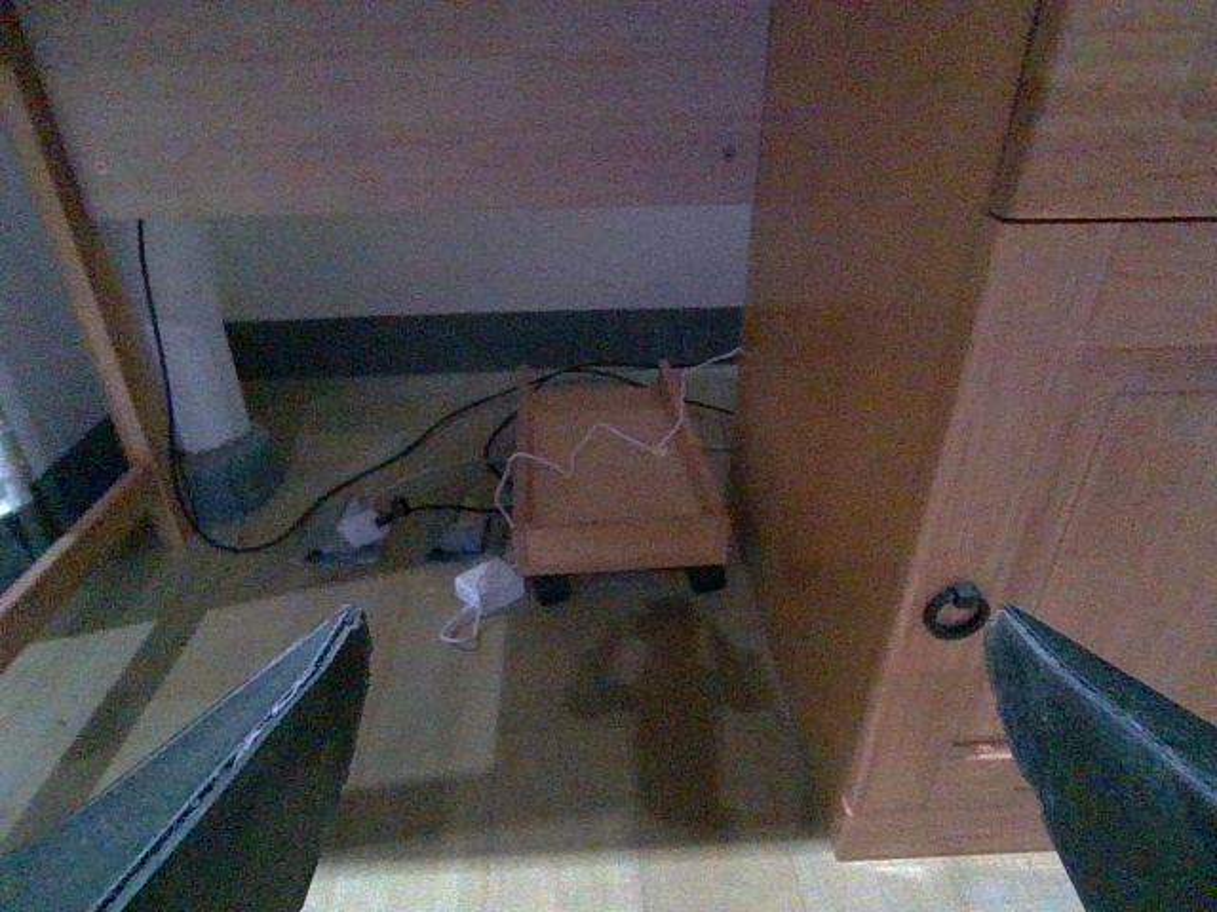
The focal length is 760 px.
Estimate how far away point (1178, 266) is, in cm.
35.9
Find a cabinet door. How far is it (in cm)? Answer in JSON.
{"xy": [1065, 477], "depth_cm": 42.3}
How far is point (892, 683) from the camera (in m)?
0.51
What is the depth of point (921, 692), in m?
0.52
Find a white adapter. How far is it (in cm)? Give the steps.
Position in the image: (489, 588)
Edges: (455, 581), (489, 616)
Span in pixels = √((489 - 455)² + (616 - 581)²) = 49 px
Real span ≈ 5.9 cm
Distance = focal length · real span / span in pixels = 760 · 5.9 / 49 = 91.5 cm
